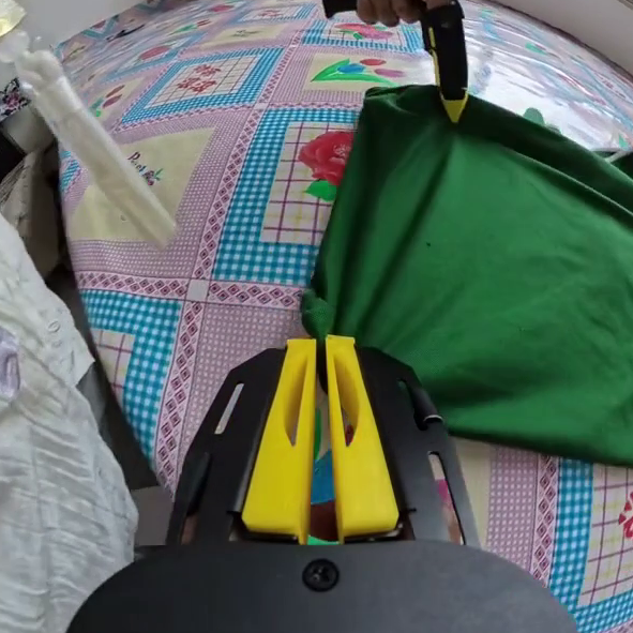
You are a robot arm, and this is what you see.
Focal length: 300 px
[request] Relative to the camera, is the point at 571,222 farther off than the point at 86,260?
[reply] No.
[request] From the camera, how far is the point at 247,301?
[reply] 0.273 metres.
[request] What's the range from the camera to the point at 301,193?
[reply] 0.317 metres.
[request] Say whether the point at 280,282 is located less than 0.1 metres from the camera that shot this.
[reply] No.
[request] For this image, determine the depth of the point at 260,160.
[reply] 0.347 metres.
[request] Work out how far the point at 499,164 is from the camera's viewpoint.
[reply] 0.305 metres.
